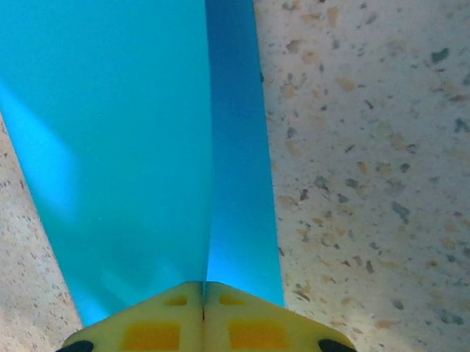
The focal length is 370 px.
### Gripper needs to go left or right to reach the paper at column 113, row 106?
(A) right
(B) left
(B)

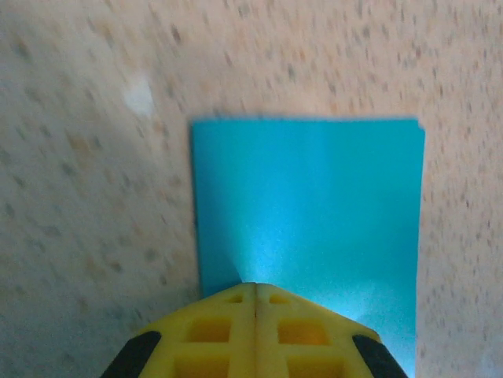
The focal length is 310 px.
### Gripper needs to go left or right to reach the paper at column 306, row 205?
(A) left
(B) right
(B)

